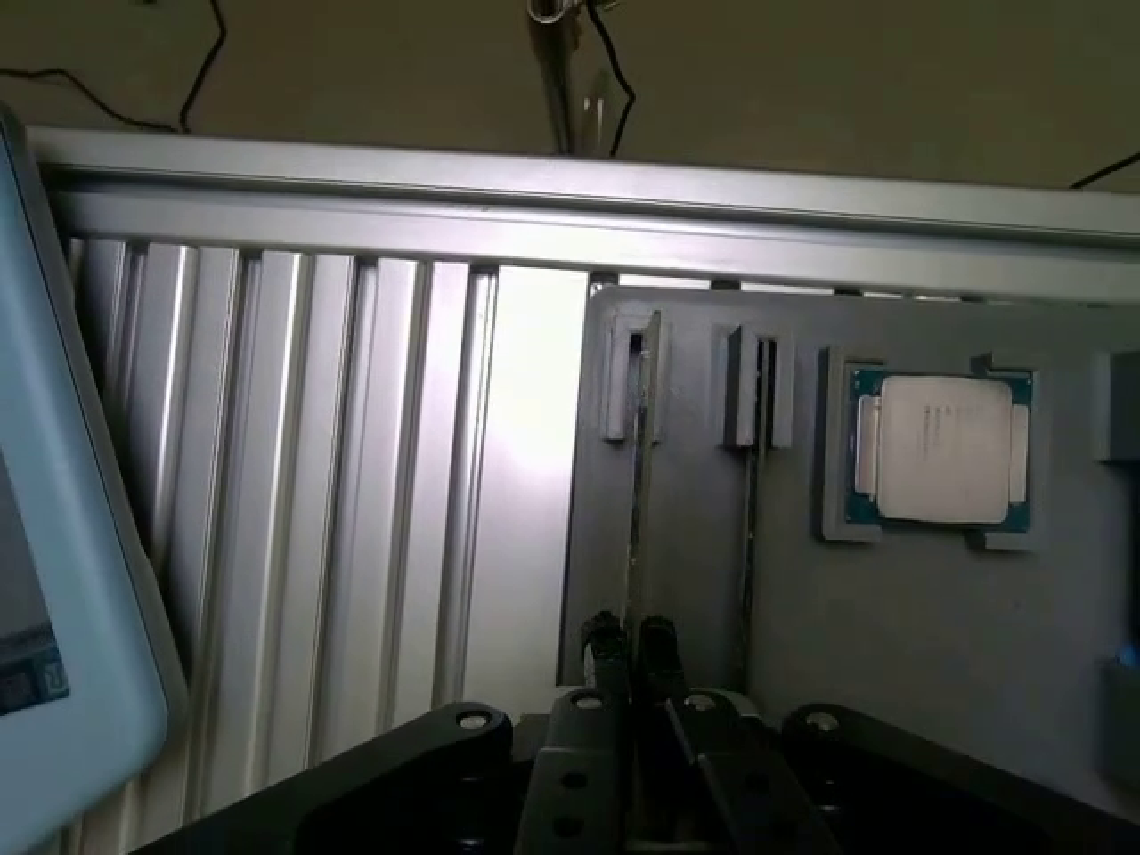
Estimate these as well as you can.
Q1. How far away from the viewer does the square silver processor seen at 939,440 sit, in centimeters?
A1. The camera is 20.2 centimeters from the square silver processor seen at 939,440.

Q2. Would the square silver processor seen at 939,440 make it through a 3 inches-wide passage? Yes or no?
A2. yes

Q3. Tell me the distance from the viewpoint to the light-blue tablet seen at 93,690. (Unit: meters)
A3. The depth is 0.192 meters.

